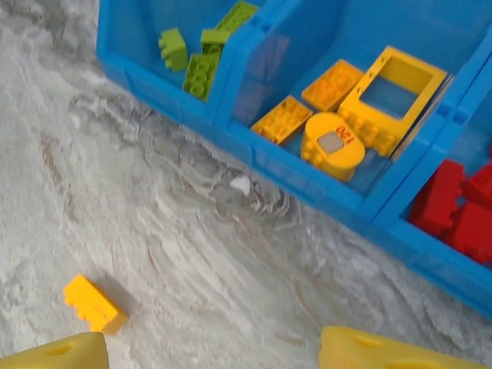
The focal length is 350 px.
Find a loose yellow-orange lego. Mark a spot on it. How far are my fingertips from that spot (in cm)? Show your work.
Where the fingertips would meet: pixel (212, 345), depth ≈ 9.3 cm
Loose yellow-orange lego: pixel (93, 304), depth ≈ 27.0 cm
Ahead = object depth - fingertip depth = 27.0 - 9.3 = 17.7 cm
Right of the fingertips ≈ -9.0 cm
Down from the fingertips ≈ 3.5 cm
Straight-line distance = sqrt(ahead^2 + right^2 + down^2) = sqrt(17.7^2 + (-9.0)^2 + 3.5^2) = 20.2 cm
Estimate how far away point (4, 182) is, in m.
0.358
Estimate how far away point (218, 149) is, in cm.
35.9
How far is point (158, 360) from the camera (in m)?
0.279
